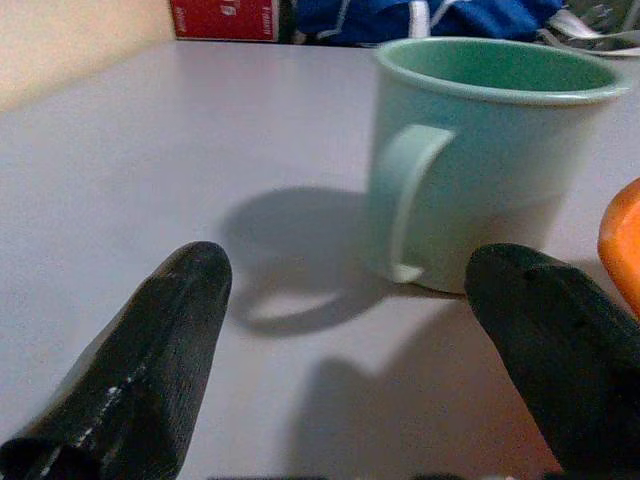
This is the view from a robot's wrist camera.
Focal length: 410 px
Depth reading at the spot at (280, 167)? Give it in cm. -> About 24.9 centimeters from the camera.
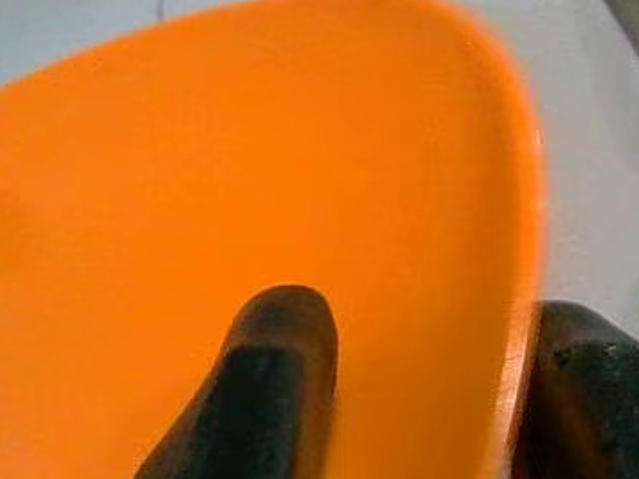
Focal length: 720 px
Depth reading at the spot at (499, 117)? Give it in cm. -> About 12.4 centimeters from the camera.
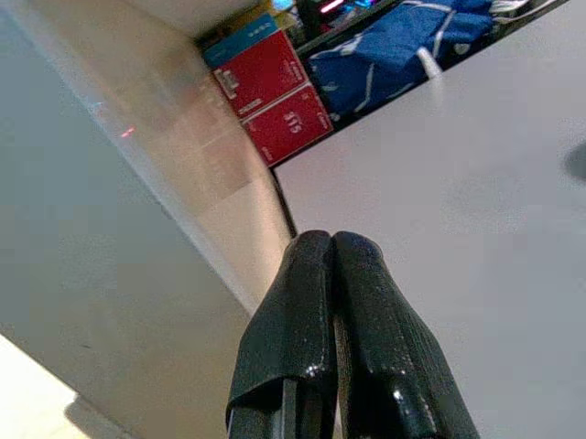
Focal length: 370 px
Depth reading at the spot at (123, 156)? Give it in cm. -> About 12.5 centimeters from the camera.
